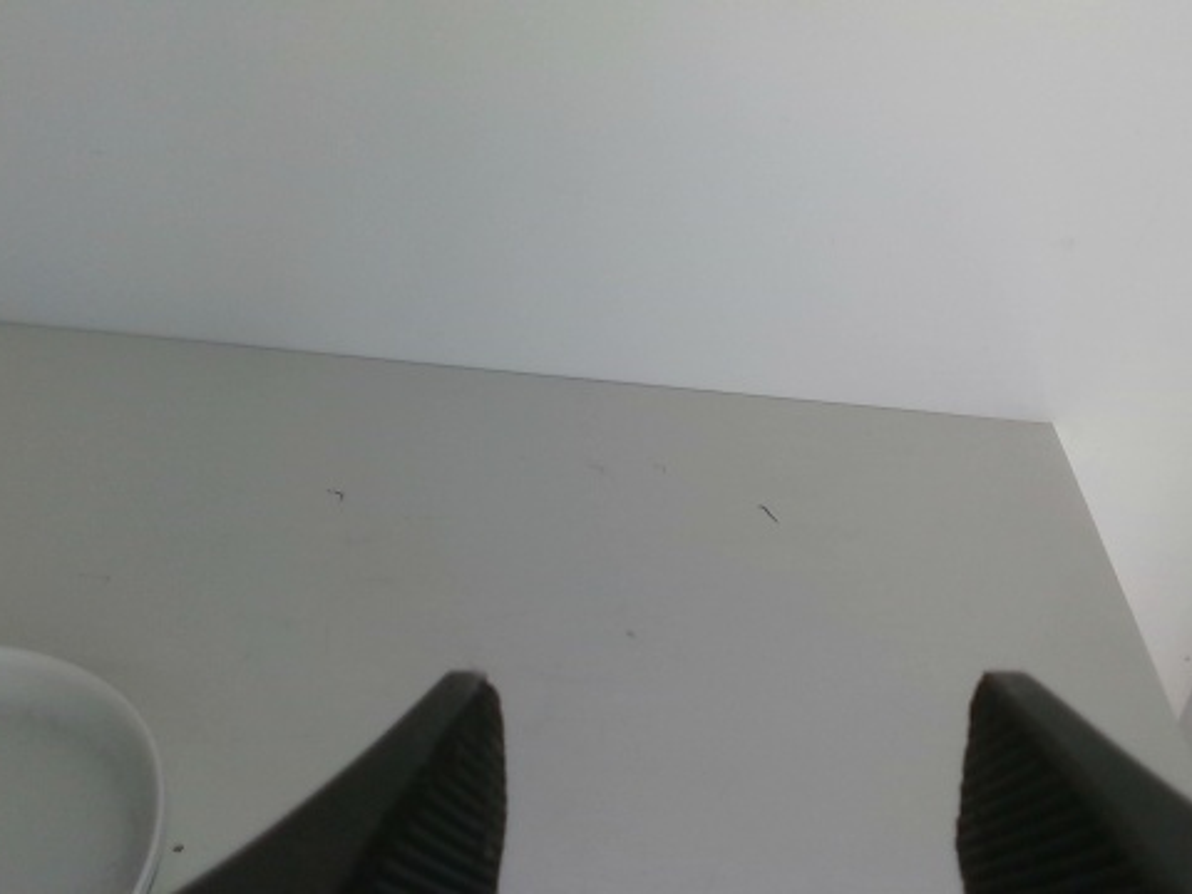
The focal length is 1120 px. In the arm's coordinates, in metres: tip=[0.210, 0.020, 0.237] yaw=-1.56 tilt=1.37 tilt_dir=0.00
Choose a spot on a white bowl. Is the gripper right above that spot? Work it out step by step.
White bowl: pixel (23, 758)
Going straight down, the gripper lands: below the picture
Error right in the picture ≈ -0.223 m
Error up in the picture ≈ 0.191 m
Picture right, in the arm's axes = (cos(yaw), sin(yaw)) = (cos(-1.56), sin(-1.56)) = (0.011, -1.000)
Picture up, in the arm's axes = (-sin(yaw), cos(yaw)) = (1.000, 0.011)
Move = error right × picture right + error up × picture up = -0.223 × (0.011, -1.000) + 0.191 × (1.000, 0.011) = (0.189, 0.225) m
Goal = tip + move = (0.210, 0.020) + (0.189, 0.225) = (0.399, 0.245) m
Length of the move = √(0.189² + 0.225²) = 0.294 m
Lined up (within 0.02 m)? 0.294 ≥ 0.02, so no
